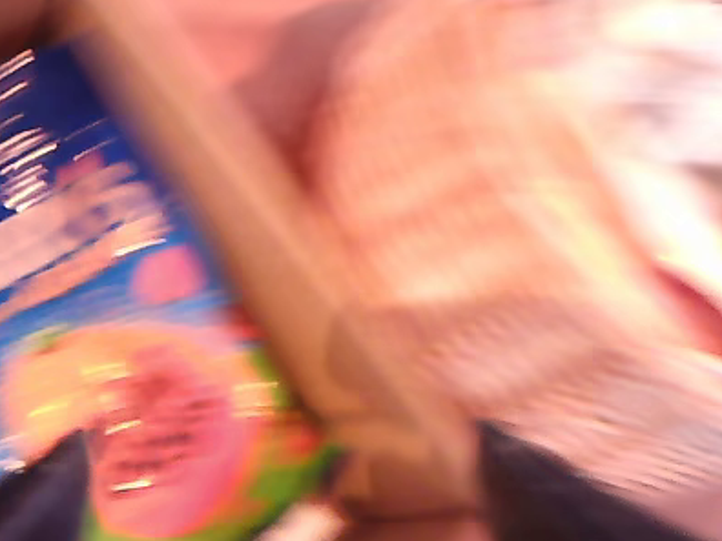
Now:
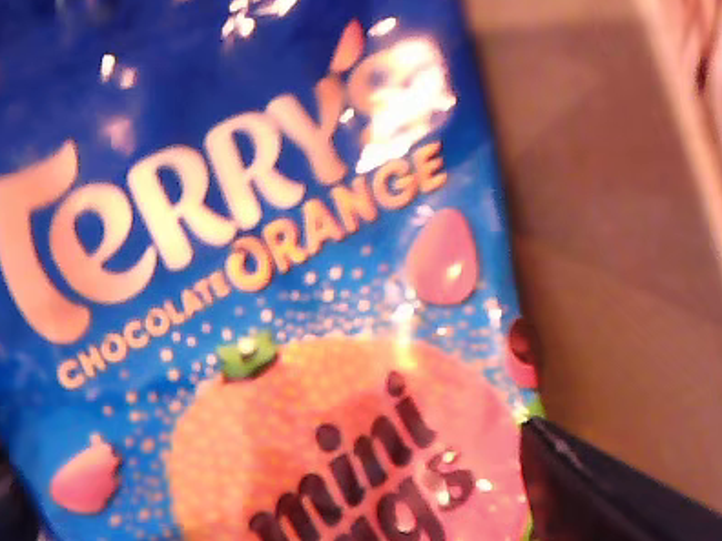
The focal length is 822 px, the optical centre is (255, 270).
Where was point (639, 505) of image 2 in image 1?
on the gripper
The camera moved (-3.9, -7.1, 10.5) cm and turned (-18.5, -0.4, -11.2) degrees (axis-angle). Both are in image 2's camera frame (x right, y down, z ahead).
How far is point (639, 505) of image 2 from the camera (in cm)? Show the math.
Same point in image 1: it moves with the camera, so can't triangulate
Depth ≈ 10.0 cm
